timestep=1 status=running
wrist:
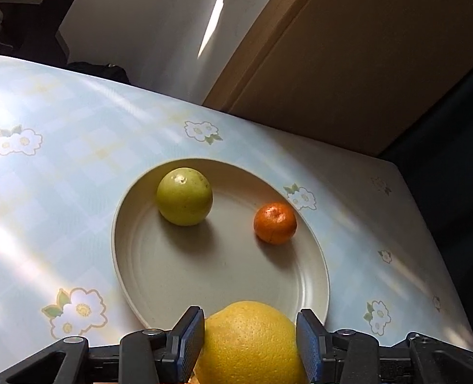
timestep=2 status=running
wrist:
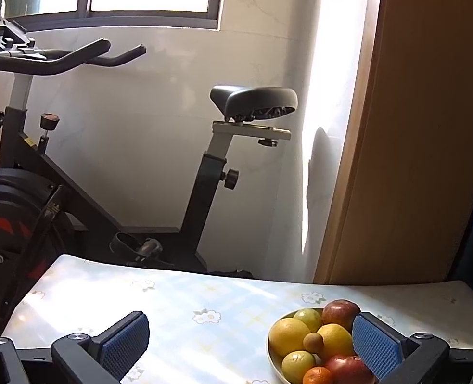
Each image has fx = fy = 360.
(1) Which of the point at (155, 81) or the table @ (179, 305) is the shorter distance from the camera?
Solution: The table @ (179, 305).
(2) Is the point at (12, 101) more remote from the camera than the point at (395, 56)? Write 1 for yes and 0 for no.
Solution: 1
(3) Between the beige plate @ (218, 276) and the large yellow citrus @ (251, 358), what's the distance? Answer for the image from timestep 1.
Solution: Approx. 15.9 centimeters.
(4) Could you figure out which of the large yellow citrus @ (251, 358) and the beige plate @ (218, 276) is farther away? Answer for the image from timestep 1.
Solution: The beige plate.
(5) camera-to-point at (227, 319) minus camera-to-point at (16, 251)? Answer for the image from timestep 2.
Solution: Approx. -41.4 centimeters.
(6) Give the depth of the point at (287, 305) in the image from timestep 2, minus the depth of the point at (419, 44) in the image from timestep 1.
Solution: 15.7 centimeters.
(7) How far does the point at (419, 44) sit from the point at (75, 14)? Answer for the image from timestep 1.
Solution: Approx. 87.4 centimeters.
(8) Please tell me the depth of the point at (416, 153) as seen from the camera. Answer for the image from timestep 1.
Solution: Approx. 60.1 centimeters.
